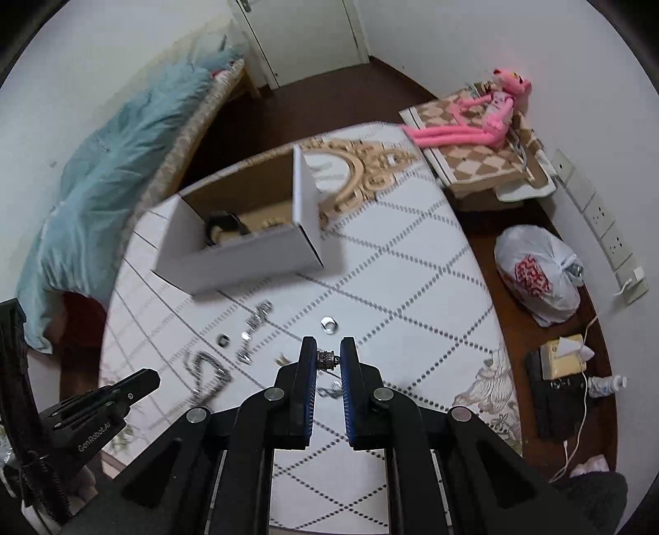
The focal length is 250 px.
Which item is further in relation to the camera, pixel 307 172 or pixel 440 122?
pixel 440 122

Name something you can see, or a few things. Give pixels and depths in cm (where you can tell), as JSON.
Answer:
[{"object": "small metal bead", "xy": [326, 359], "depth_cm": 12.9}, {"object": "steel ring", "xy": [223, 340]}, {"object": "open white cardboard box", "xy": [243, 255], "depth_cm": 22.5}, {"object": "clear ring", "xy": [328, 324]}, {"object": "short beaded chain", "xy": [258, 319]}]

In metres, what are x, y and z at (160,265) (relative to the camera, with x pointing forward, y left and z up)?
(0.240, 0.188, 0.016)

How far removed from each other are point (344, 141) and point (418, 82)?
1309mm

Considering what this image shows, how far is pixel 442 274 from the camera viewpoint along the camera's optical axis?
21.7 centimetres

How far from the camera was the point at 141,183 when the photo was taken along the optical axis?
0.492 meters

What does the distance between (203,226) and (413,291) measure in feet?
0.959

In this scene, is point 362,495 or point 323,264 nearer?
point 362,495

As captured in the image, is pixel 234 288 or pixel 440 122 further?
pixel 440 122

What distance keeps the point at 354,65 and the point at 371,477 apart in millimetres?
2608

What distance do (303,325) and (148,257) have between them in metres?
0.328

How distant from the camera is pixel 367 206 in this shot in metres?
0.276

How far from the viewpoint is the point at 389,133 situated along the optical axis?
331mm

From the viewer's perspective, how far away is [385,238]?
25.1 cm

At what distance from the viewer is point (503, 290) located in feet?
1.931

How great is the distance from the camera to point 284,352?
22.5 centimetres

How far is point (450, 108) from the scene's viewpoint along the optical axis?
2.092 feet

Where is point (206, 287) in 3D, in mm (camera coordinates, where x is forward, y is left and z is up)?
(273, 141, -8)
